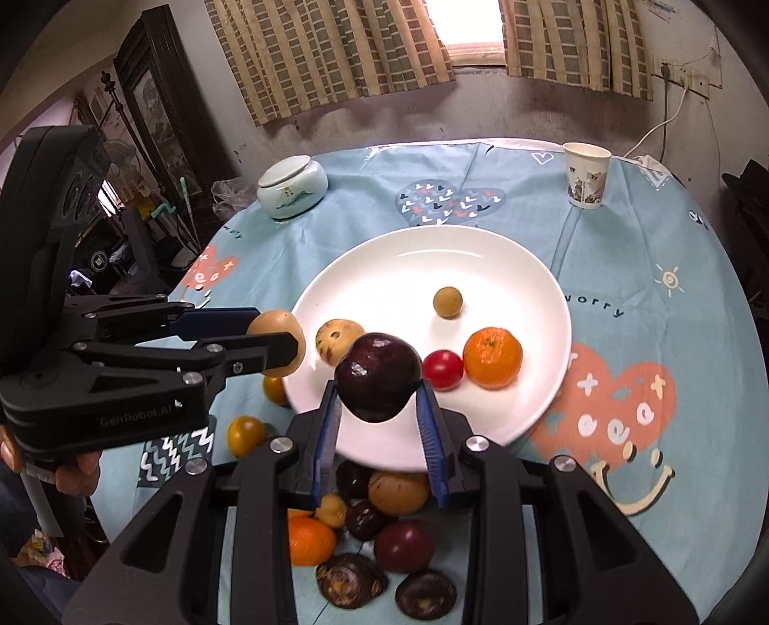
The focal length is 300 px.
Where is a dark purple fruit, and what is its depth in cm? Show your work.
Pixel: (378, 374)
Edge pixels: (351, 412), (402, 341)
Size in the image = √((402 - 351)² + (412 - 341)²) = 87 px
True size ≈ 3.3 cm
Distance from the camera = focal length × true size / size in the image = 300 × 3.3 / 87 = 11.4 cm
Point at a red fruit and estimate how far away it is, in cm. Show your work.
Pixel: (441, 368)
Edge pixels: (443, 349), (443, 391)
Size in the image = 391 - 349 = 42 px
True size ≈ 3.1 cm
Distance from the camera = focal length × true size / size in the image = 300 × 3.1 / 42 = 22.1 cm
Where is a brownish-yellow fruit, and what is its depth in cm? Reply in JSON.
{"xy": [396, 493], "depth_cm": 16.1}
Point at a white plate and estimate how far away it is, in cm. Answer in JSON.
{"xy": [383, 285], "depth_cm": 32.0}
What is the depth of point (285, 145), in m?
1.203
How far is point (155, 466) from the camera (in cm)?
24.1
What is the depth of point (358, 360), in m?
0.108
